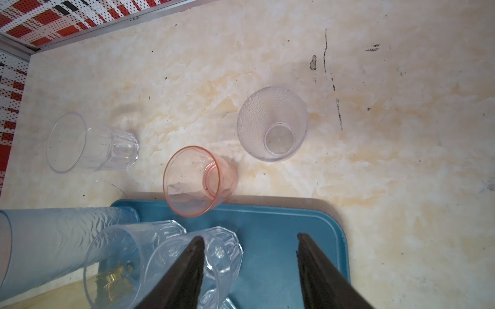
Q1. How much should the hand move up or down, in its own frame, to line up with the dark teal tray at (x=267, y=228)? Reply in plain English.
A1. For the arm to point straight at the dark teal tray at (x=267, y=228), its up/down shift in gripper coordinates is 0.104 m down.

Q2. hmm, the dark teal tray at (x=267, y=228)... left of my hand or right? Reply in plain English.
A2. The dark teal tray at (x=267, y=228) is positioned to the gripper's right.

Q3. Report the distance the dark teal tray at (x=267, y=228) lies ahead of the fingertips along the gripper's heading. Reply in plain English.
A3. Measured along the approach axis, the fingertips are short of the dark teal tray at (x=267, y=228) by 0.106 m.

